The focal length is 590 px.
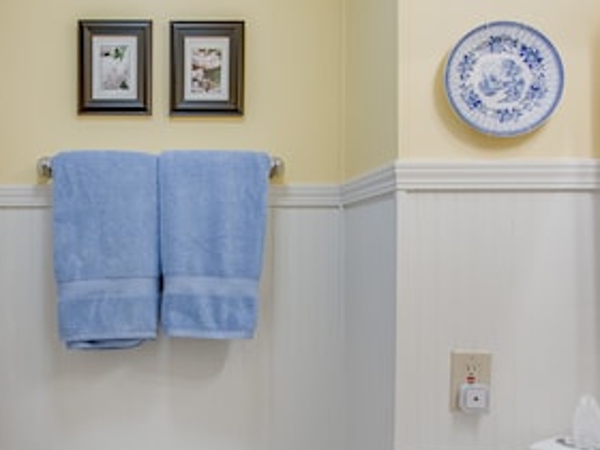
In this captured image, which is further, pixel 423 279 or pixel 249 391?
pixel 249 391

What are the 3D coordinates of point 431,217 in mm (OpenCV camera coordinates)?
(247, -12, 1262)

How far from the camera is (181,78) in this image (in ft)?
5.10

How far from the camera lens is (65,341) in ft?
4.59

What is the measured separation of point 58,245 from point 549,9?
1.19m

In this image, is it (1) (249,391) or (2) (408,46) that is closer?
(2) (408,46)

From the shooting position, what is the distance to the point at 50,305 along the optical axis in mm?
1485

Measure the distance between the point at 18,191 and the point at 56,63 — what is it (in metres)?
0.37

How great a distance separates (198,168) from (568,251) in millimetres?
824

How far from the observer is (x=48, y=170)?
1.46 m

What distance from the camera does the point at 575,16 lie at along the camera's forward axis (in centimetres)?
132

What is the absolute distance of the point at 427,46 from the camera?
4.17 ft

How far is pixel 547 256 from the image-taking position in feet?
4.26

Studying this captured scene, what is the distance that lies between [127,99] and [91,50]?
16 centimetres

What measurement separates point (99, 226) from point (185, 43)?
542mm

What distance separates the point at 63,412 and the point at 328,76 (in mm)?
1159

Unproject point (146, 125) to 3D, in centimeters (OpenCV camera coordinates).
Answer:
(-42, -27, 155)

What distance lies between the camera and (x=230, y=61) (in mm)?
1581

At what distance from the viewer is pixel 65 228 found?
4.62 feet

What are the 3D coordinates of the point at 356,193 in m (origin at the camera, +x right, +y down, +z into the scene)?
(0.12, -0.07, 1.49)
